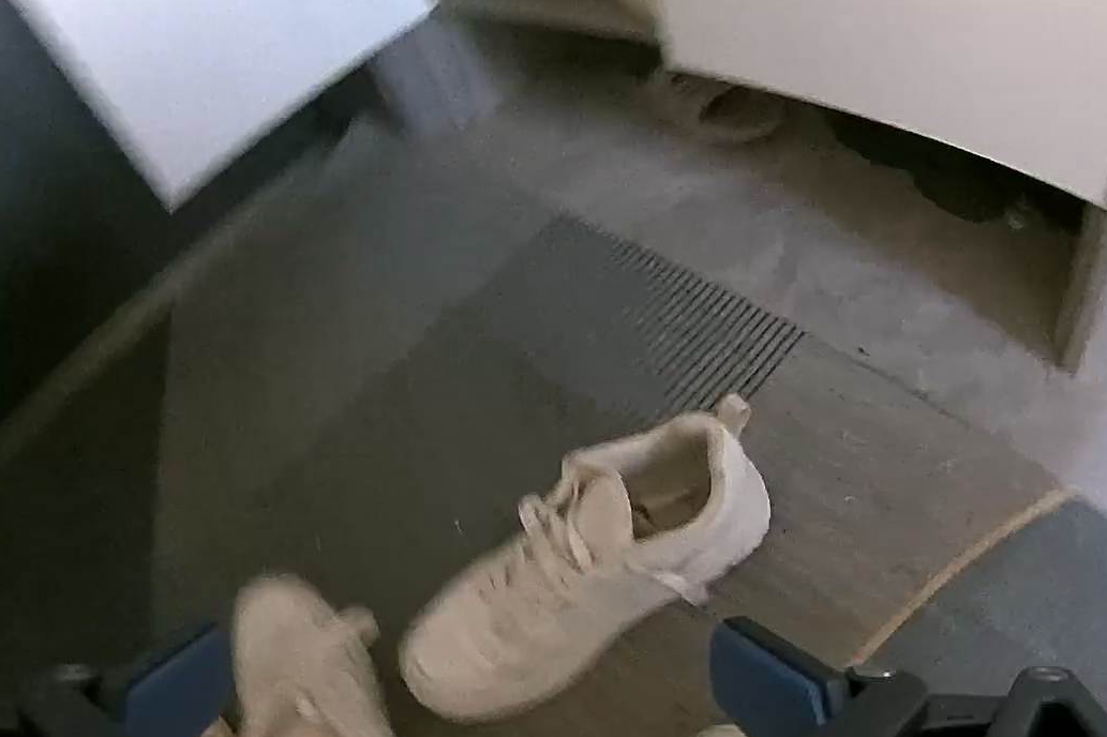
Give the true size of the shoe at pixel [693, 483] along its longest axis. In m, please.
0.273 m

